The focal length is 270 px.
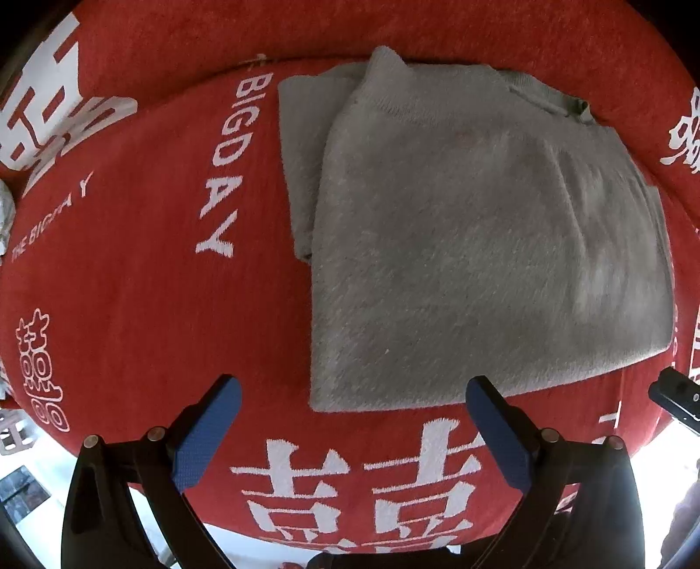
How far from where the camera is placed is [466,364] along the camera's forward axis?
14.8cm

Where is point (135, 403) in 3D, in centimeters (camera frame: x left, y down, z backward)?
(23.1, 11.6, -20.4)

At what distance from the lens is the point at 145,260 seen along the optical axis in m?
0.206

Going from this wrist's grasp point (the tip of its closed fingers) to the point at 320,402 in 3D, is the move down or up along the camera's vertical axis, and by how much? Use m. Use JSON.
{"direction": "down", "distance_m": 0.030}

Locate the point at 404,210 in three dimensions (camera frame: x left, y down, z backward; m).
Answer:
(-0.033, -0.052, -0.157)

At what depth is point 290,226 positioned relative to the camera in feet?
0.661

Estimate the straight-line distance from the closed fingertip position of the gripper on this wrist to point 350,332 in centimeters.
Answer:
2.8

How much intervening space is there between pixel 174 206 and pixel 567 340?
1.141 ft

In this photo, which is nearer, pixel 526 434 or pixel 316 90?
pixel 526 434

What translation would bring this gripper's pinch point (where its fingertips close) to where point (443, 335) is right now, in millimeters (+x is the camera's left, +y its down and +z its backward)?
(-55, -12, -20)

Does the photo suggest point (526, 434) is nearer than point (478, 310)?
Yes

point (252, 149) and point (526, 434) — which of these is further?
point (252, 149)

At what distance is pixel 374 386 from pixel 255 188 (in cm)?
17.9

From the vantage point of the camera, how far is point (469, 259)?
0.151 meters

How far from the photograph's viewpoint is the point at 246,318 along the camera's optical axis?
19.9 cm

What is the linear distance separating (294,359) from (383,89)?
8.93 inches

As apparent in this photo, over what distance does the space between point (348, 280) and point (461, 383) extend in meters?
0.093

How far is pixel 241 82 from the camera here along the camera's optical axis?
0.669 feet

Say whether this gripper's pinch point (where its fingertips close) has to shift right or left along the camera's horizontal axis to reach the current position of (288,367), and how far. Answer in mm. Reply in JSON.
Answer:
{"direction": "left", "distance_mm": 46}

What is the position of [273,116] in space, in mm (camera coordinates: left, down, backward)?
(71, -167, -204)

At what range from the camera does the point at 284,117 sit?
192 millimetres

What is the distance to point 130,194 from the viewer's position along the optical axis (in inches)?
8.33

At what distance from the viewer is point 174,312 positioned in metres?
0.202

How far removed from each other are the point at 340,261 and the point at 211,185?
0.485 feet

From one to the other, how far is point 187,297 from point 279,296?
8.6 cm
